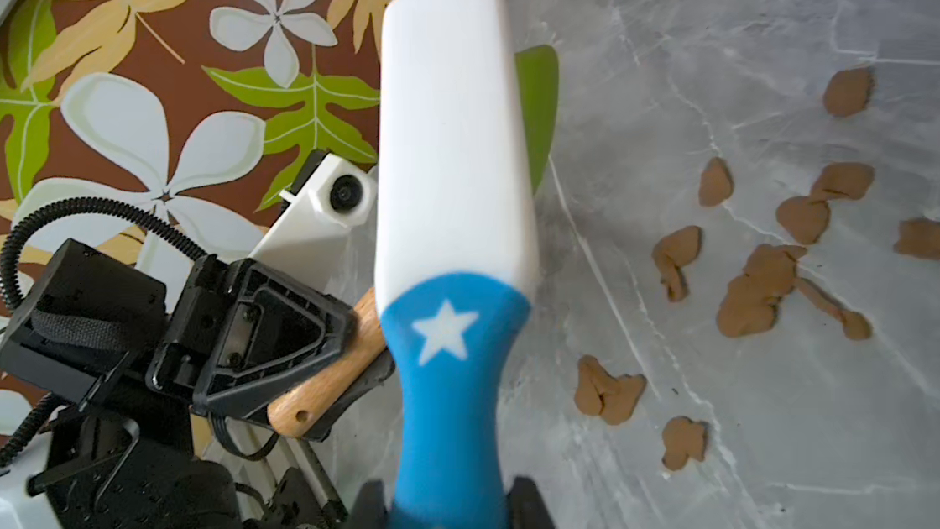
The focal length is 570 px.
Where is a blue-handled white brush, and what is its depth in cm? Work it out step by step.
Pixel: (456, 233)
Opposite edges: (385, 335), (515, 336)
Size in the image = √((515 - 385)² + (336 - 335)²) = 130 px
Real size ≈ 2.4 cm
Distance from the camera = focal length × real size / size in the image = 570 × 2.4 / 130 = 10.5 cm
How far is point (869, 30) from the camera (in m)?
0.319
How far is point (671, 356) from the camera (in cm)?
32.0
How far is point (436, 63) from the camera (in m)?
0.138
